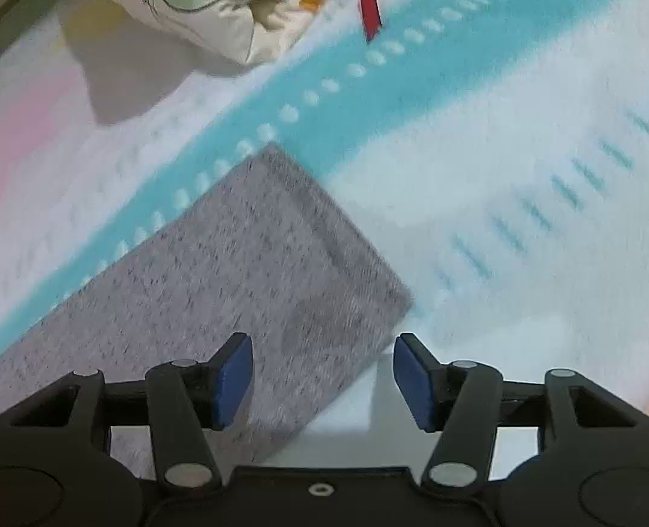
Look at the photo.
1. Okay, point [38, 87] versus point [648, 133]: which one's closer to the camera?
point [648, 133]
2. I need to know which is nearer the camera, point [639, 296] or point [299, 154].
point [639, 296]
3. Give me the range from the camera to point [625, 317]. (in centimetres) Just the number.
16.2
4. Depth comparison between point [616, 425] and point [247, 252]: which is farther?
point [247, 252]
